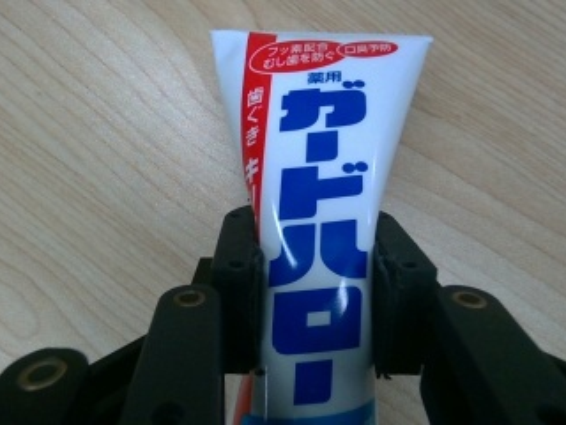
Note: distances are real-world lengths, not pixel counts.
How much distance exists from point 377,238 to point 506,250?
59 mm

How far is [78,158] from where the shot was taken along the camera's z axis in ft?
0.414

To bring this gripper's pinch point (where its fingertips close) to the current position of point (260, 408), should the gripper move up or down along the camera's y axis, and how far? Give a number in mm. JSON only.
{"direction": "down", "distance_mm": 34}

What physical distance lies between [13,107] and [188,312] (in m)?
0.114

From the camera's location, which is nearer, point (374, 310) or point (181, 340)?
point (181, 340)

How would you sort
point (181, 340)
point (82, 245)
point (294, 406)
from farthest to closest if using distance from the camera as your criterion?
point (82, 245), point (294, 406), point (181, 340)

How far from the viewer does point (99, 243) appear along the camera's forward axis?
122 millimetres

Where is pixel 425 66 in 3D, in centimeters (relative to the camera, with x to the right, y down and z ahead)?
(4.7, -4.9, 12.9)

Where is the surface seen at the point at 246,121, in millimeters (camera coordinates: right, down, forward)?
(-8, -21, 88)

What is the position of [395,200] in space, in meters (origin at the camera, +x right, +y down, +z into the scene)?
(0.035, -0.004, 0.123)

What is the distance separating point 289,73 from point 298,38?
1.0 cm

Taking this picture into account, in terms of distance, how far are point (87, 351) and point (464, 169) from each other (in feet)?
0.431

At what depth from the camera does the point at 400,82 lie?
87mm

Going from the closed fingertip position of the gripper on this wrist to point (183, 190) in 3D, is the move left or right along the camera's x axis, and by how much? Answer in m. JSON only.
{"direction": "left", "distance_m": 0.038}

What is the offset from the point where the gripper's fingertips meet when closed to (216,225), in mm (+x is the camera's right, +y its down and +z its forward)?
(-27, -2, 10)

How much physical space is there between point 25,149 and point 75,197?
2.5 centimetres

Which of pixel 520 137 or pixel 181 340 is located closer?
pixel 181 340

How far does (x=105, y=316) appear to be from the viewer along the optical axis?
0.389 ft

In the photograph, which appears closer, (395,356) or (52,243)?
(395,356)

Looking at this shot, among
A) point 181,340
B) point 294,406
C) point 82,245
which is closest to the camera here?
point 181,340

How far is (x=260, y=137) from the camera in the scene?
0.282ft

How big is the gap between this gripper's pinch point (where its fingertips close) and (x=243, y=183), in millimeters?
27

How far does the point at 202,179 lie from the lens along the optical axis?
12.5 centimetres

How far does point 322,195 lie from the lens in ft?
0.272

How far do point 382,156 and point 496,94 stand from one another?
0.228 feet

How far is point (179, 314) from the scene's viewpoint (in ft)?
0.211

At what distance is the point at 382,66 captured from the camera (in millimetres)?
87
